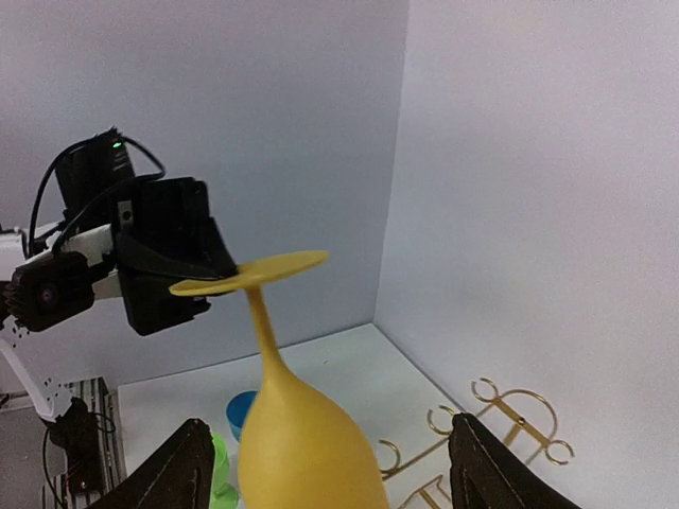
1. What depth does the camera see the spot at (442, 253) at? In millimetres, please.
763 millimetres
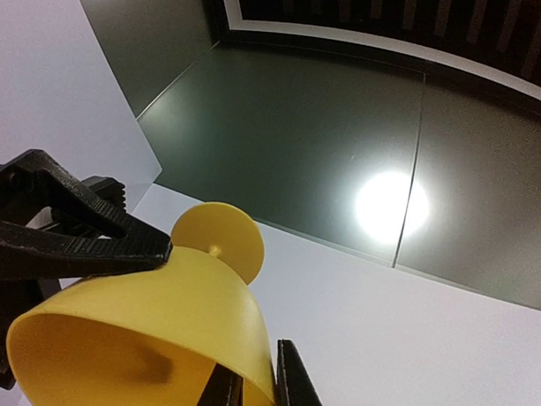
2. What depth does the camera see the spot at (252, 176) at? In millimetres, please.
850 millimetres
